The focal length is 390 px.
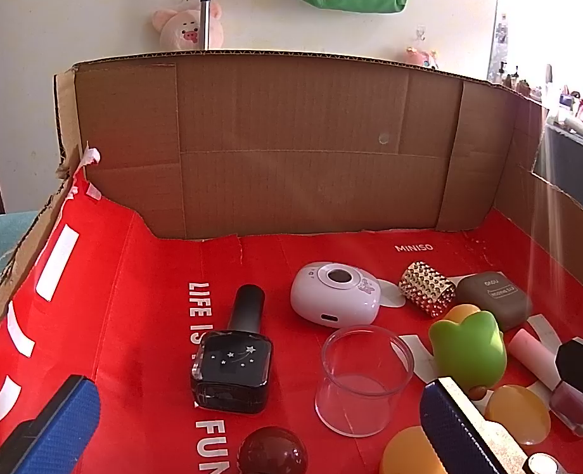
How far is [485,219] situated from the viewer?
0.341 meters

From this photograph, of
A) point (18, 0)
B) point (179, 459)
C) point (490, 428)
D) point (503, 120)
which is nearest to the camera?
point (490, 428)

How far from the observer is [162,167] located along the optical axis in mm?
256

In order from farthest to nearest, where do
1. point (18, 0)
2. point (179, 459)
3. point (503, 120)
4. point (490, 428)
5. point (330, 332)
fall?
point (18, 0) → point (503, 120) → point (330, 332) → point (179, 459) → point (490, 428)

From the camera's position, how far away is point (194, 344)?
19.5cm

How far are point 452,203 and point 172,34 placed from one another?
918mm

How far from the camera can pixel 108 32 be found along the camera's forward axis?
93.8cm

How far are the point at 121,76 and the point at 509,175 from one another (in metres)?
0.322

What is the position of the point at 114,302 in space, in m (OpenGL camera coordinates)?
(-0.092, -0.033, -0.187)

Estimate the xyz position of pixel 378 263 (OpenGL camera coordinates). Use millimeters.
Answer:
(64, -19, -283)

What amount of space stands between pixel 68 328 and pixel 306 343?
0.122m

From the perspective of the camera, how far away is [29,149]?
3.401ft

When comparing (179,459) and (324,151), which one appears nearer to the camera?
(179,459)

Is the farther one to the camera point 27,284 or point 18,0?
point 18,0

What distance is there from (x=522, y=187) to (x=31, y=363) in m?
0.367

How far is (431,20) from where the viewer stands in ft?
3.729

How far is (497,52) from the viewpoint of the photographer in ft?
4.076

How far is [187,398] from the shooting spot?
164 millimetres

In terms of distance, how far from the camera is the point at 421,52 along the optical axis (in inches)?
44.64

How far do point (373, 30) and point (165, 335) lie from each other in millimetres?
1218

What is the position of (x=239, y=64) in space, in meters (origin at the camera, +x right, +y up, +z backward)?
(-0.031, 0.112, -0.234)

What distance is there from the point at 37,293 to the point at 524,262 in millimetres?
342
